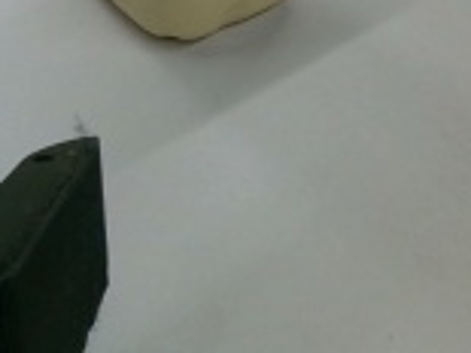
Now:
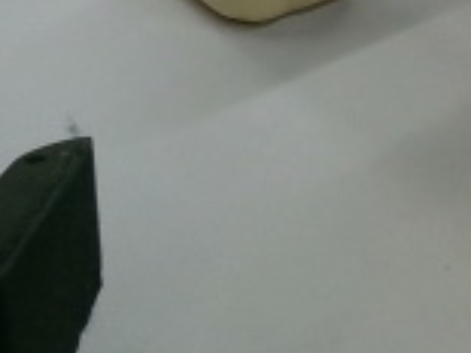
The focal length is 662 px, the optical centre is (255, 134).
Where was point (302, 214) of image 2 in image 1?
[240, 278]
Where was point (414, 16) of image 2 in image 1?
[359, 24]
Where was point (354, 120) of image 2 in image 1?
[295, 156]
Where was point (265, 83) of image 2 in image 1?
[200, 114]
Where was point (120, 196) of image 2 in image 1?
hidden
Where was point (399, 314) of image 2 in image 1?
out of view
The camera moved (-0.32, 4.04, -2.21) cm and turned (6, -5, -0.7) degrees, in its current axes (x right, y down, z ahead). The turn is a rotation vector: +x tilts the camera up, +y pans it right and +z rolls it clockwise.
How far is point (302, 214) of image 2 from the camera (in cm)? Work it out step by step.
Match in image 1: (240, 278)
Lens distortion: small
Without the rotation = (240, 278) rotated by (-6, 5, 0.7) degrees = (296, 353)
Parallax in y = 353 − 214 = 139 px
Pixels from centre = 353 − 134 = 219 px
Depth = (focal length × move down − pixels from centre × move ahead) ÷ parallax = (662 × 4.04 − 219 × (-2.21)) ÷ 139 = (2674.48 − (-483.99)) ÷ 139 = 3158.47 ÷ 139 = 22.7 cm
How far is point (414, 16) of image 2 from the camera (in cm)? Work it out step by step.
Match in image 1: (359, 24)
Lens distortion: small
Without the rotation = (359, 24) rotated by (-6, 5, 0.7) degrees = (419, 95)
Parallax in y = 95 − 16 = 79 px
Pixels from centre = 95 − 134 = -39 px
Depth = (focal length × move down − pixels from centre × move ahead) ÷ parallax = (662 × 4.04 − (-39) × (-2.21)) ÷ 79 = (2674.48 − 86.19) ÷ 79 = 2588.29 ÷ 79 = 32.8 cm
